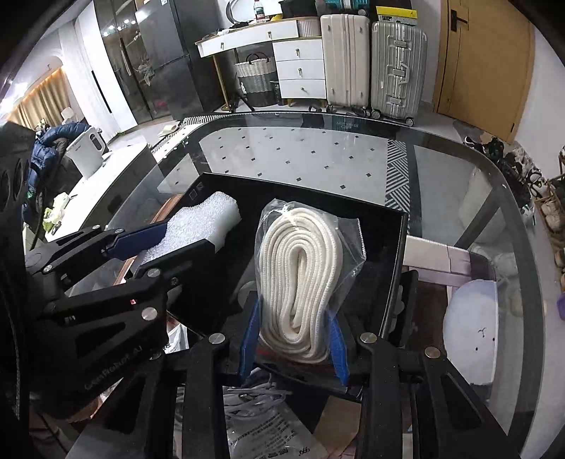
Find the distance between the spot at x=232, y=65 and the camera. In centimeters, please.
That's 140.1 centimeters.

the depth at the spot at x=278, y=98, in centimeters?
The spot at x=278, y=98 sits about 142.5 centimeters away.

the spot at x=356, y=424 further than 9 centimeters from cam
Yes.

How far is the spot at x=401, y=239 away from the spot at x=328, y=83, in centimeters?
~147.9 centimeters

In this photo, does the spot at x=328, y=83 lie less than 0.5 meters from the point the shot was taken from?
No.

